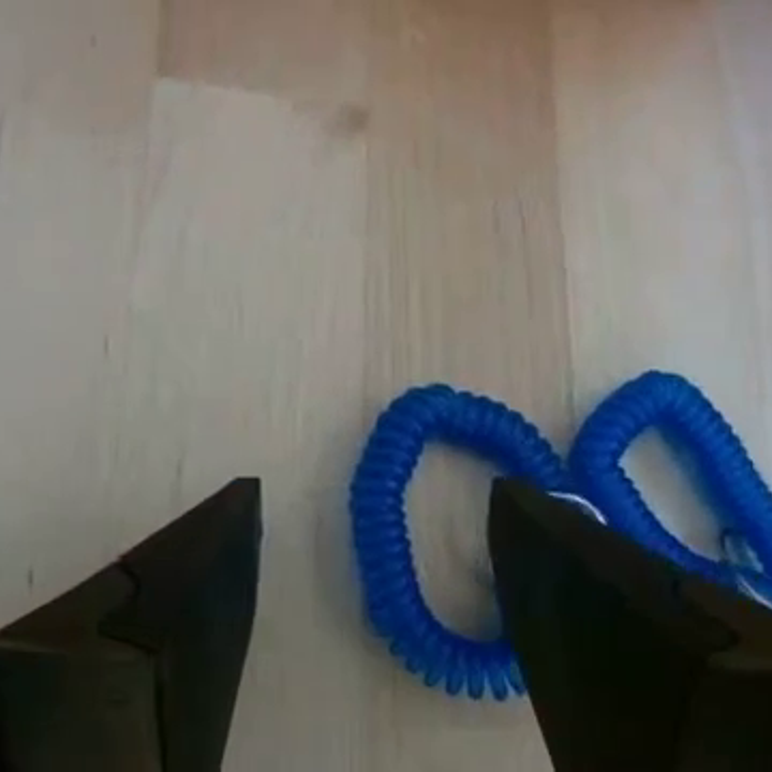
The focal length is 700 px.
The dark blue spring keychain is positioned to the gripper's right.
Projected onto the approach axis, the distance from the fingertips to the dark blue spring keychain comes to 0.038 metres.
